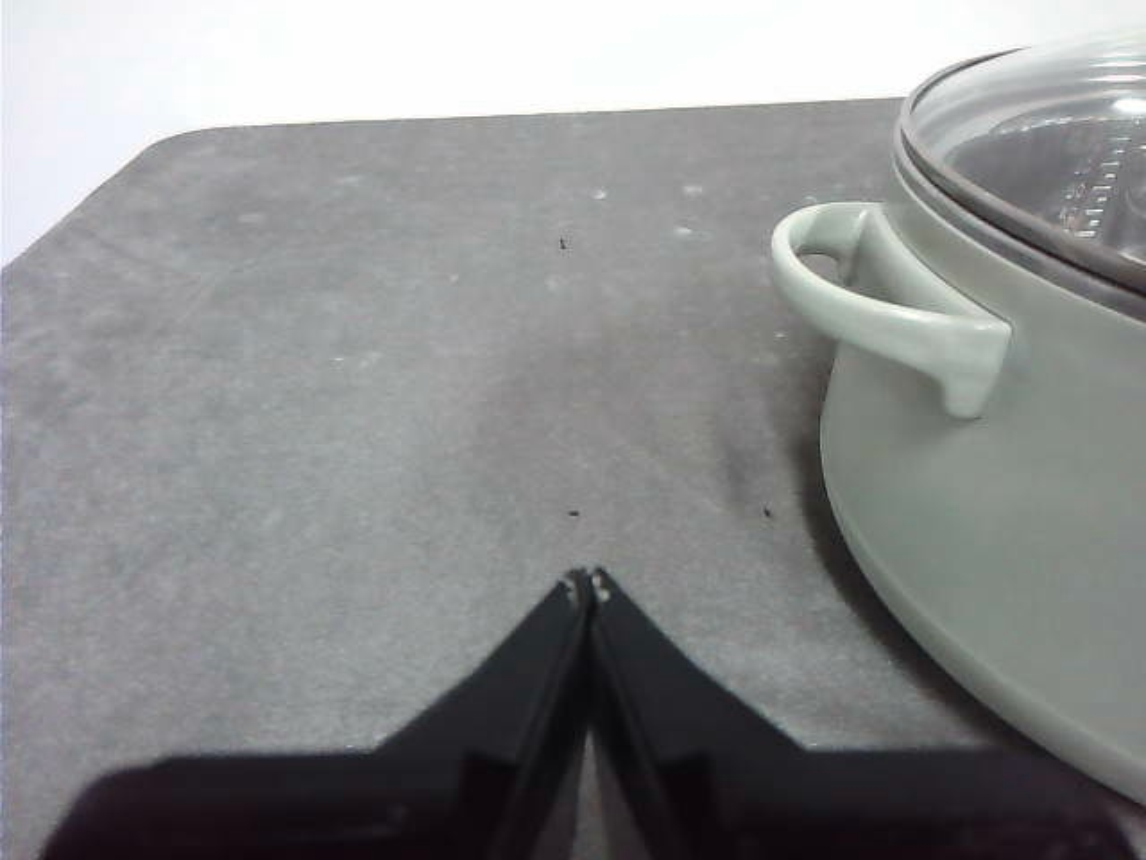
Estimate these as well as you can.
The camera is 212 mm above the table.
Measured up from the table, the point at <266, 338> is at 0 mm.
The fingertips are 111 mm off the table.
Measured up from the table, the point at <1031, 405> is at 108 mm.
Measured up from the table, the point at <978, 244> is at 133 mm.
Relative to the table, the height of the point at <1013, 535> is 76 mm.
